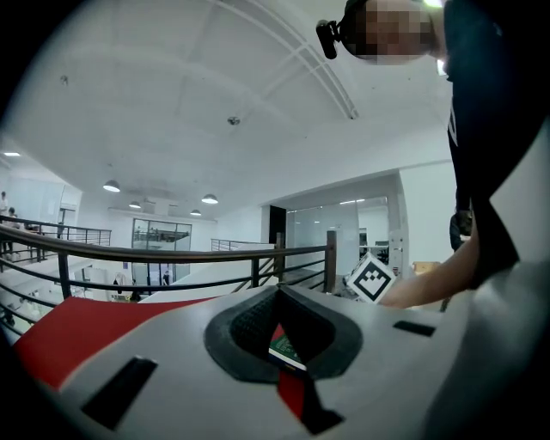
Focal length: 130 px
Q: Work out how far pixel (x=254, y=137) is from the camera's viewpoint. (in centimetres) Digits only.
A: 299.5
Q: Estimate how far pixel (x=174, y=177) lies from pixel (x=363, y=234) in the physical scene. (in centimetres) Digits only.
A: 767.8
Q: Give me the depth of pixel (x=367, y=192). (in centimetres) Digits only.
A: 300.3
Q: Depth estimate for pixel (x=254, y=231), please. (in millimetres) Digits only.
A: 4464
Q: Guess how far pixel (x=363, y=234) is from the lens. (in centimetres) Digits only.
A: 419.1
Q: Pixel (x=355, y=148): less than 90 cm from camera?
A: no
